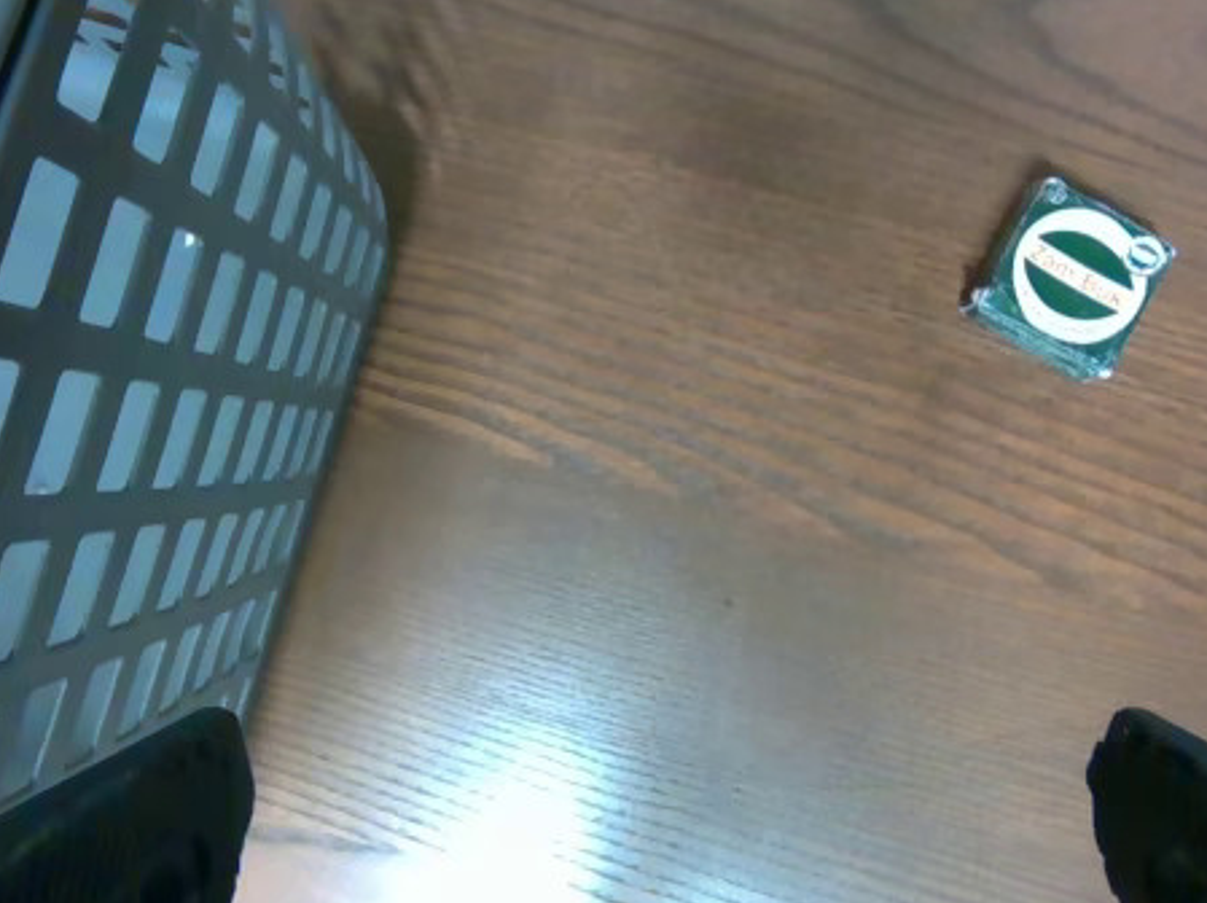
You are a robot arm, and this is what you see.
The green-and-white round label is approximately 5.6 cm in width.
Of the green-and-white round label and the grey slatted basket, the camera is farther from the green-and-white round label.
